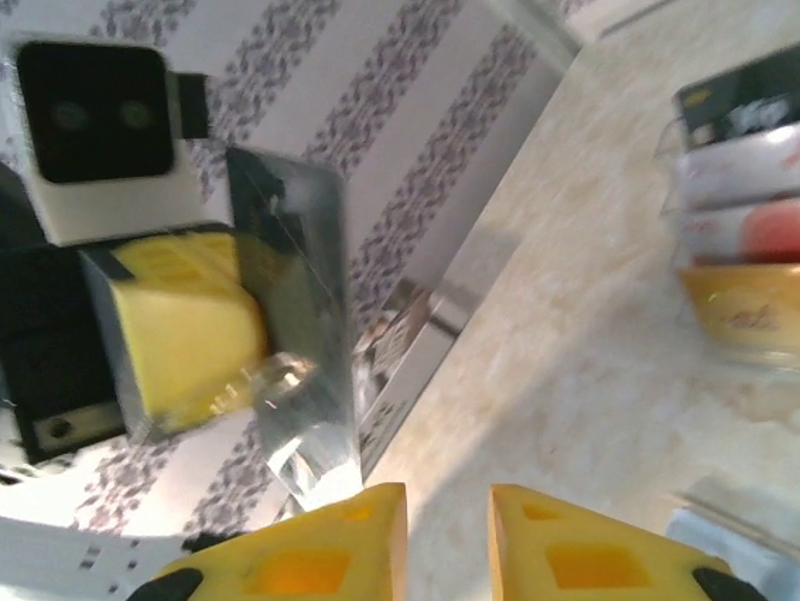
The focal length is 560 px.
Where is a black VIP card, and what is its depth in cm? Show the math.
Pixel: (773, 91)
Endpoints: (750, 63), (775, 126)
Span in the image = √((775 - 750)² + (126 - 63)²) = 68 px
Physical span ≈ 3.3 cm
Depth = focal length · physical span / span in the image = 560 · 3.3 / 68 = 27.2 cm
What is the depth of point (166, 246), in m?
0.162
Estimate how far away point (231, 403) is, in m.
0.140
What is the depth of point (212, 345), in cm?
13.1
